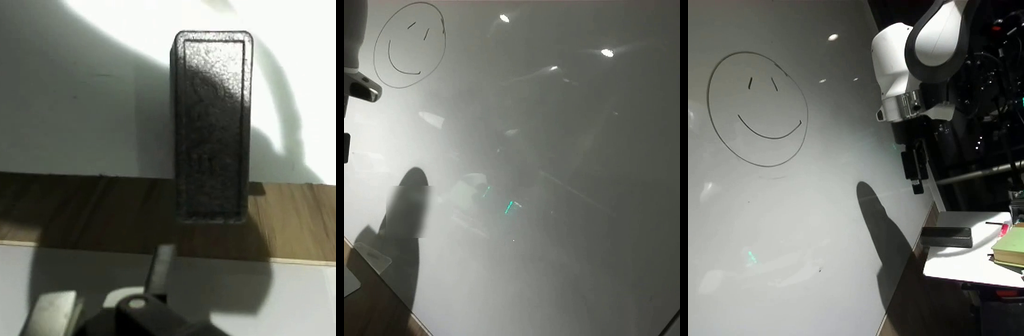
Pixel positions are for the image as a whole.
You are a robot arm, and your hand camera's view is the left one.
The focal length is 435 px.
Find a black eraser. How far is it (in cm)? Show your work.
Position in the image: (213, 127)
Endpoints: (212, 31), (212, 222)
Apparent size = 222 - 31 = 191 px
Real size ~ 12.0 cm
Distance = focal length * real size / apparent size = 435 * 12.0 / 191 = 27.3 cm
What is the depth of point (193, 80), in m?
0.274
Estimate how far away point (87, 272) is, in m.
0.480
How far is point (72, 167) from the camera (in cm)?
31.8
